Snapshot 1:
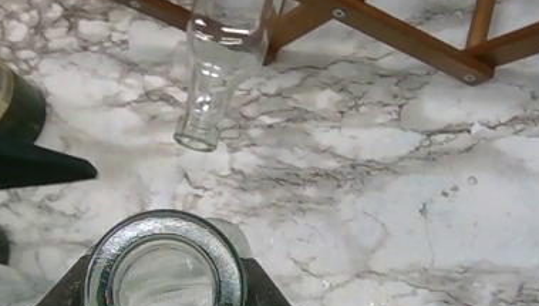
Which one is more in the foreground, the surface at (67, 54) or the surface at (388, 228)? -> The surface at (388, 228).
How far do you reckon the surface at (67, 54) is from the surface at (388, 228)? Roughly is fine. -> Approximately 34cm.
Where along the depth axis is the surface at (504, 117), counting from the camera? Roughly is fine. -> Approximately 43cm.
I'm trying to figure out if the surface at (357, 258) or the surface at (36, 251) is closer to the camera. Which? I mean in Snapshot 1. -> The surface at (357, 258).
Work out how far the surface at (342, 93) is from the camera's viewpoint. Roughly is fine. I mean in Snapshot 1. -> Approximately 47cm.
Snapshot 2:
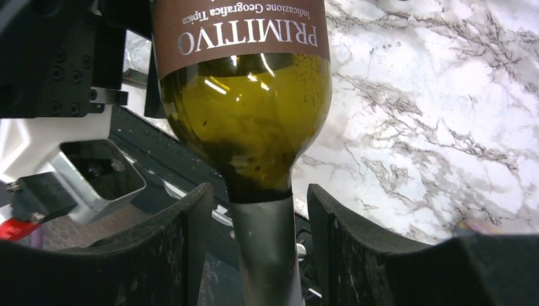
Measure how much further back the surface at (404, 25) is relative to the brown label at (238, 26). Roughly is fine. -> Approximately 28cm.
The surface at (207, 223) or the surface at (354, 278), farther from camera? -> The surface at (207, 223).
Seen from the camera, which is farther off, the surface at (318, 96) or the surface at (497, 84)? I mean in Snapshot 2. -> The surface at (497, 84).
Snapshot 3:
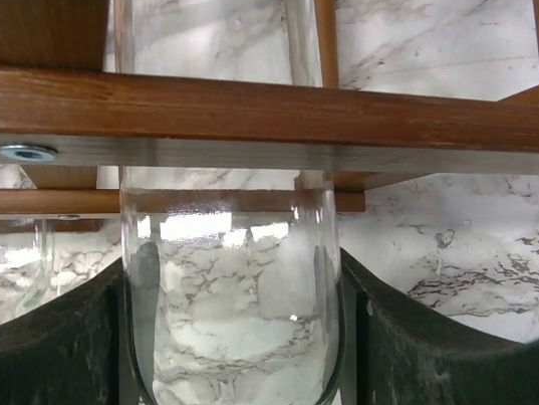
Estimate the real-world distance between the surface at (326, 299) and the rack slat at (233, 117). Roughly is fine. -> Approximately 6cm.
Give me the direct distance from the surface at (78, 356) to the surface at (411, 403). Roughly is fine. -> Approximately 6cm.
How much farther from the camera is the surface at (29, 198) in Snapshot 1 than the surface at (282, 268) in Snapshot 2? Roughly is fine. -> 40cm.
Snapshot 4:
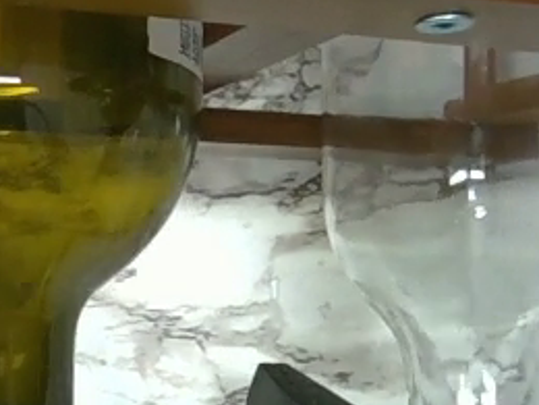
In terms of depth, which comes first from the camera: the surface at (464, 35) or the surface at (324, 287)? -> The surface at (464, 35).
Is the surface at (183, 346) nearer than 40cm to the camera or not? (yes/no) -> Yes.
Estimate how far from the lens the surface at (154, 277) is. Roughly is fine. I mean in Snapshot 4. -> Approximately 31cm.
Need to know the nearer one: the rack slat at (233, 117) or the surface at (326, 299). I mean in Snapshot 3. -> The rack slat at (233, 117).
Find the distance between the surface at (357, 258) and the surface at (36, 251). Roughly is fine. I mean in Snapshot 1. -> Approximately 27cm.
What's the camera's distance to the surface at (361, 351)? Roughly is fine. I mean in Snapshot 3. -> Approximately 9cm.
